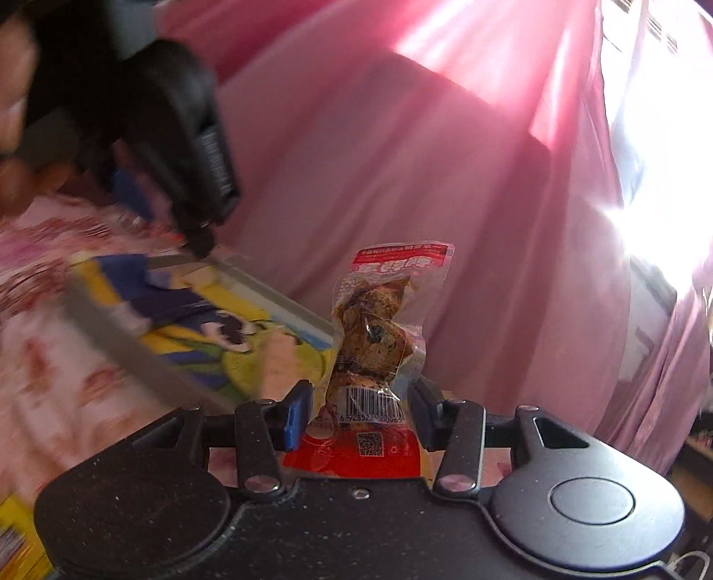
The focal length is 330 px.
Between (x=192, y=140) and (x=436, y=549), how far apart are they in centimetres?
12.9

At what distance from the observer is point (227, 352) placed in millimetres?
276

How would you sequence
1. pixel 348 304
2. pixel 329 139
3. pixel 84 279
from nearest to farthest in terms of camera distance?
pixel 348 304
pixel 84 279
pixel 329 139

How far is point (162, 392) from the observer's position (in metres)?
0.18

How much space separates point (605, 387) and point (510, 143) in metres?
0.41

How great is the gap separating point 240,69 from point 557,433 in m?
0.56

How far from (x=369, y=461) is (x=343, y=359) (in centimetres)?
4.3

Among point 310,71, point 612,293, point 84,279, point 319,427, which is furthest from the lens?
point 310,71

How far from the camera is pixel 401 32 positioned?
493 millimetres

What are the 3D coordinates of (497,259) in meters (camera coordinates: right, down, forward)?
(0.242, -0.084, 0.552)

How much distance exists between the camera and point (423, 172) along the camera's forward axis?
0.50 m

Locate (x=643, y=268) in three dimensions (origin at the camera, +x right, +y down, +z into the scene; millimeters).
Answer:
(684, -92, 585)

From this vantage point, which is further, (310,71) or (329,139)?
(329,139)

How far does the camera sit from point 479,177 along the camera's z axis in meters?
0.49

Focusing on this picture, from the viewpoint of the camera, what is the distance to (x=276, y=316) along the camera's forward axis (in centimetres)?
41.0

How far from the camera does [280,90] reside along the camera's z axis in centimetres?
43.7

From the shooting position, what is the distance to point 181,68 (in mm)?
74

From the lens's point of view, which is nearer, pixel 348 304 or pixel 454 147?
pixel 348 304

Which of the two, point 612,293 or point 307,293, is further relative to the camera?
point 307,293

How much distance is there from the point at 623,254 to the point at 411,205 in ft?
1.16

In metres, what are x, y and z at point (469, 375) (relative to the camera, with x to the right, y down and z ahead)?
(0.195, 0.125, 0.570)

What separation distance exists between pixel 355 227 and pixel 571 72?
0.55 meters

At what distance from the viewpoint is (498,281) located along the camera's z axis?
55.6 cm
